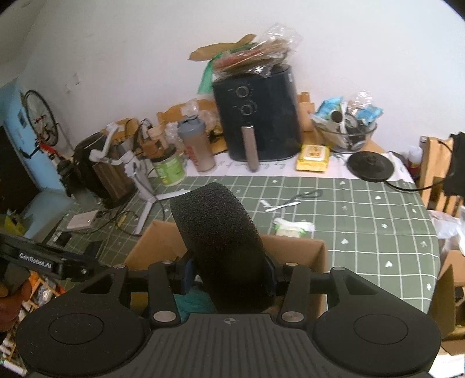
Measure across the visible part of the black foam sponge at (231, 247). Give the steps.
True span ≈ 4.0 cm
Edge pixels: (196, 264), (258, 235)
Span in the image = √((258 - 196)² + (264 - 235)²) = 68 px
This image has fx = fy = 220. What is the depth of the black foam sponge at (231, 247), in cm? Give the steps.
Distance from the camera = focal length × true span / span in the image = 220 × 4.0 / 68 = 12.9 cm
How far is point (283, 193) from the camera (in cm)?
56.0
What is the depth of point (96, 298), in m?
0.06
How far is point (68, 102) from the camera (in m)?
1.36
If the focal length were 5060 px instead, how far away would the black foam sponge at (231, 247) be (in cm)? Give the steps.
Distance from the camera = focal length × true span / span in the image = 5060 × 4.0 / 68 = 297.6 cm
